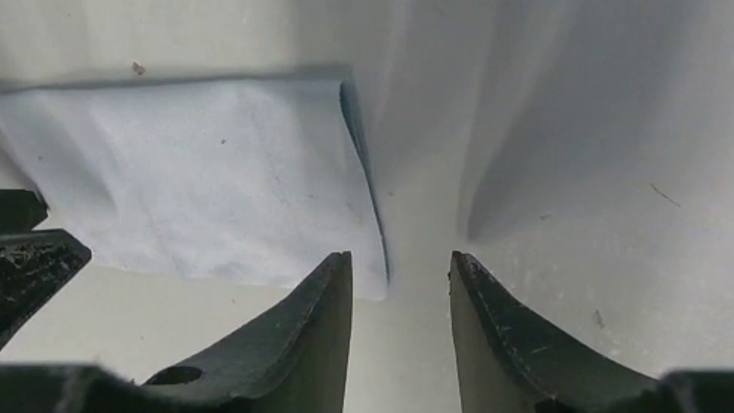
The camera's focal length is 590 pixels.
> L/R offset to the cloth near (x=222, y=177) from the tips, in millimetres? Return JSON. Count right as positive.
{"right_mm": -54}
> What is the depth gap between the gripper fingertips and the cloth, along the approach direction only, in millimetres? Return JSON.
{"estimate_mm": 35}
